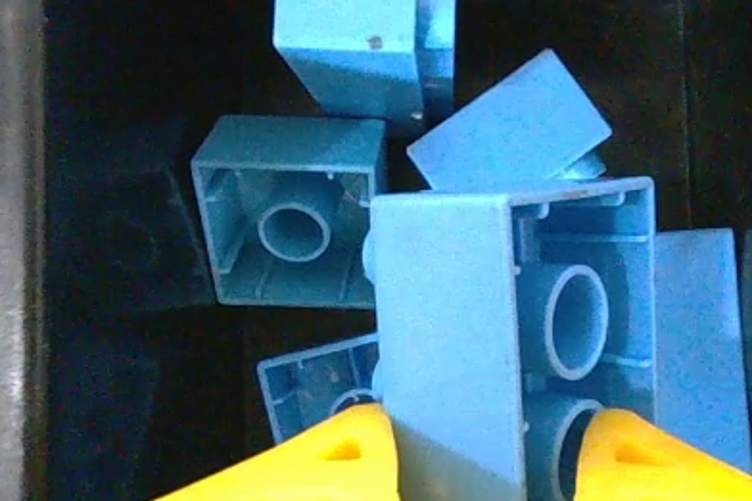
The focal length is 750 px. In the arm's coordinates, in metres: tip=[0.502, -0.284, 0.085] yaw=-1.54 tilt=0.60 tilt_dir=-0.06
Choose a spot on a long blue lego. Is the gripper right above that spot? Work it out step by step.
Long blue lego: at (532, 131)
Spot straight below the gripper: (488, 459)
Offset right in the picture ~ 0.010 m
Offset up in the picture ~ 0.050 m
Picture right, in the arm's axes = (cos(yaw), sin(yaw)) = (cos(-1.54), sin(-1.54)) = (0.031, -1.000)
Picture up, in the arm's axes = (-sin(yaw), cos(yaw)) = (1.000, 0.031)
Move = offset right * picture right + offset up * picture up = 0.010 * (0.031, -1.000) + 0.050 * (1.000, 0.031) = (0.050, -0.008) m
Goal = tip + move = (0.502, -0.284) + (0.050, -0.008) = (0.552, -0.292) m
Length of the move = sqrt(0.050**2 + (-0.008)**2) = 0.051 m
Lined up (within 0.02 m)? 0.051 >= 0.02, so no
